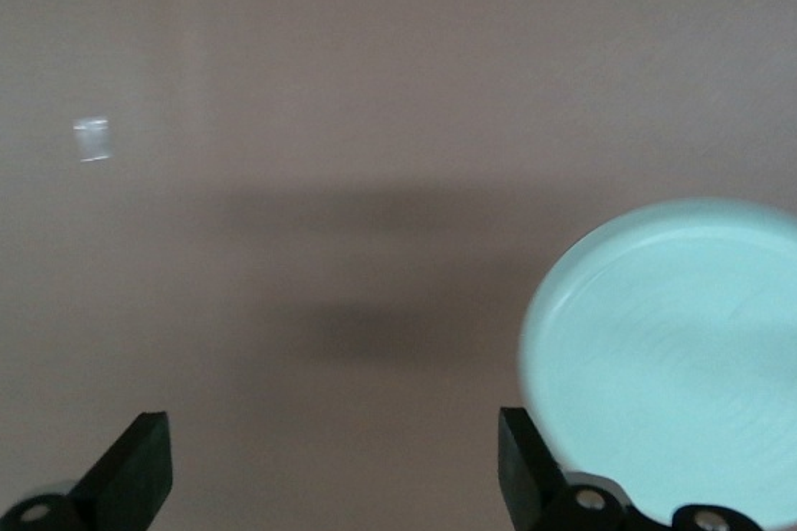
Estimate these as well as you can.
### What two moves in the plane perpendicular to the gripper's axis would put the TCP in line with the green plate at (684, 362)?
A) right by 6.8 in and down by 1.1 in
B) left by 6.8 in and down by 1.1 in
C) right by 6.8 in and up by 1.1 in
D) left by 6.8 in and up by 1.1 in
A

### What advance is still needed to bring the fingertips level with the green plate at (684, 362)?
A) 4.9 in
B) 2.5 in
A

